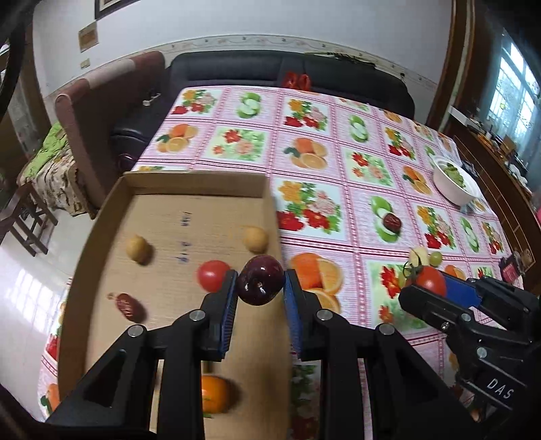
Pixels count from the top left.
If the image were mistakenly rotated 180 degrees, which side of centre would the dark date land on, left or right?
right

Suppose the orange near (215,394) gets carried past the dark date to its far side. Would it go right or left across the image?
left

